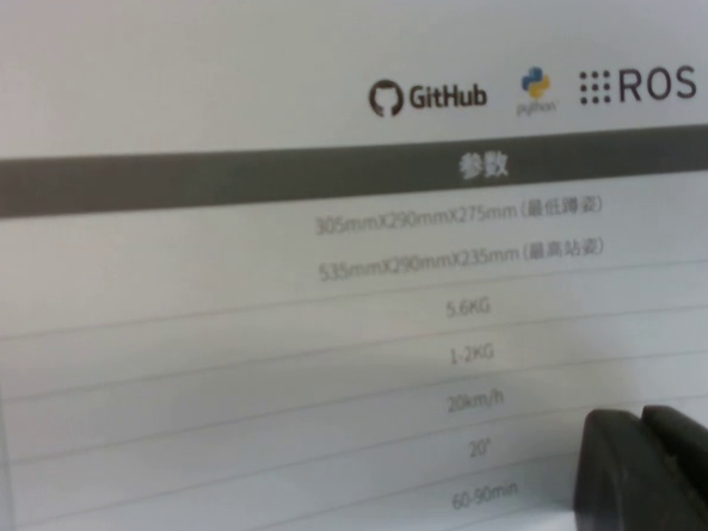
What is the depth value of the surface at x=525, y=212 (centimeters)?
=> The depth is 12.0 cm.
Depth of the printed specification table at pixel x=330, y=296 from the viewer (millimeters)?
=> Estimated at 123 mm.
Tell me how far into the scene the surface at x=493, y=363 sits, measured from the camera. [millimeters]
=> Somewhere near 118 mm.
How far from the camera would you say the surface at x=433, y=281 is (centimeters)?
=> 11.5 cm, roughly.
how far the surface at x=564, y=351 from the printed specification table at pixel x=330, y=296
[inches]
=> It comes to 1.6 in.
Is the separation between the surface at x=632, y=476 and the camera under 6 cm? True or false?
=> False.
